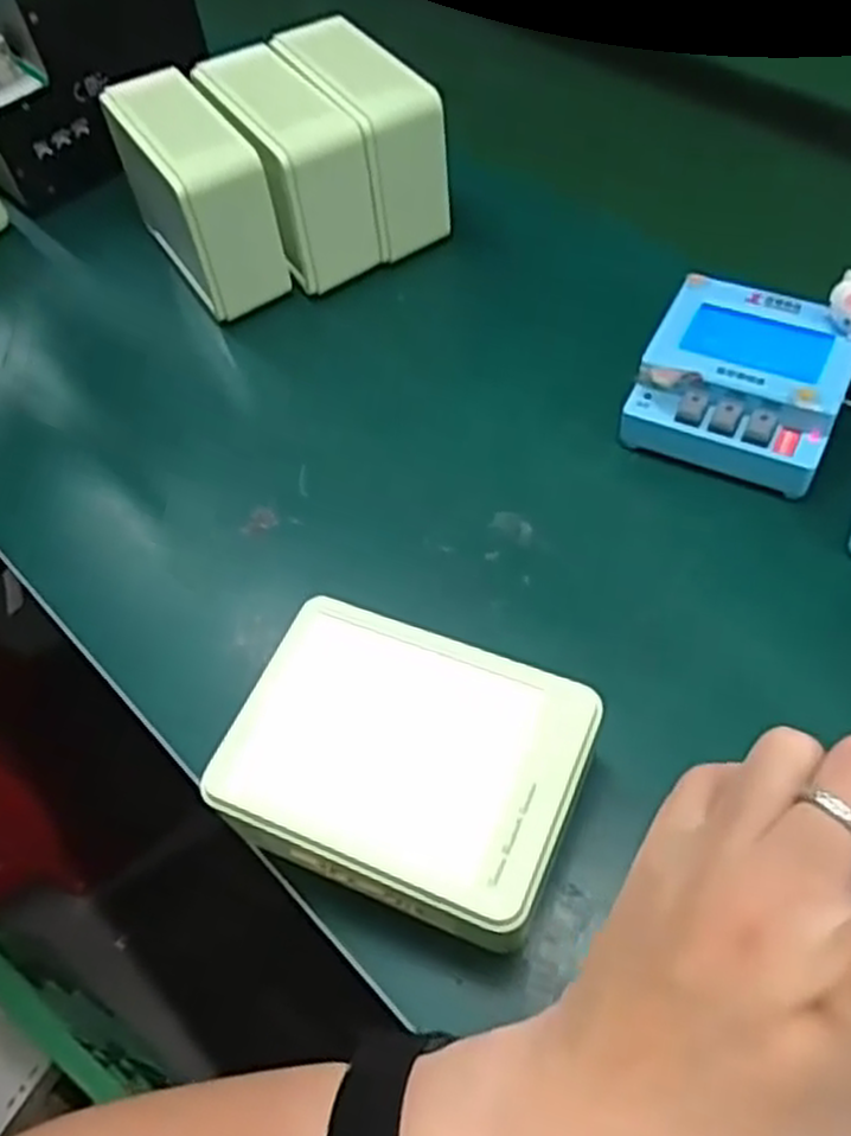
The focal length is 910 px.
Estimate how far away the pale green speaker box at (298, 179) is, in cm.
60.3
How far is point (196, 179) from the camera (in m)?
0.566
